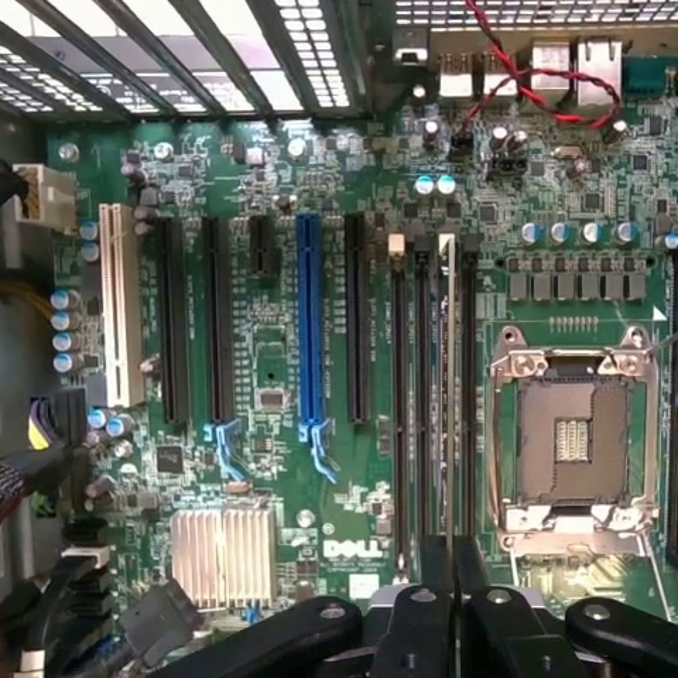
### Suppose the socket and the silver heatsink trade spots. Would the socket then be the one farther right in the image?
no

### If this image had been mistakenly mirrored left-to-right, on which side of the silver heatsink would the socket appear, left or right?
left

